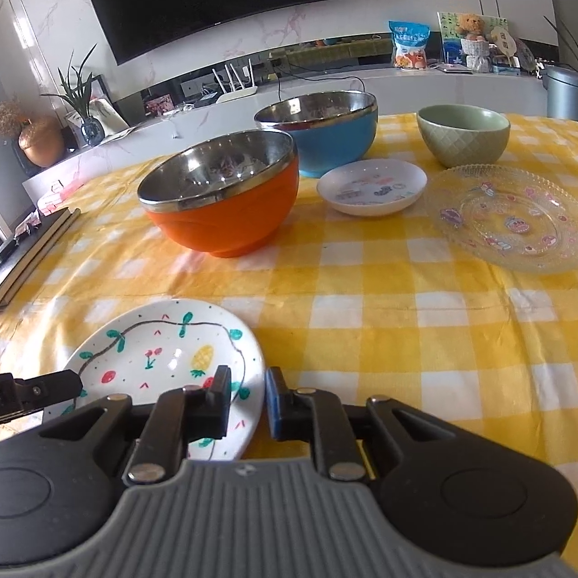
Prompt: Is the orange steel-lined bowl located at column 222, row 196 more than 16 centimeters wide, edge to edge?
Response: nope

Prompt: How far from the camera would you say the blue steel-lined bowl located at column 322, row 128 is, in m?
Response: about 0.258 meters

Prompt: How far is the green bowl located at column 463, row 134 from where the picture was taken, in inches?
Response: about 8.6 inches

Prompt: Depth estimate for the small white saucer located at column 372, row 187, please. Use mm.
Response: about 270 millimeters

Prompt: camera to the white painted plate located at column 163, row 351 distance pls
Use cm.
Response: about 18.7 centimeters

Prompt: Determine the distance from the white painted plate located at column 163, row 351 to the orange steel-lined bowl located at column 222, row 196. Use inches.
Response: about 3.8 inches

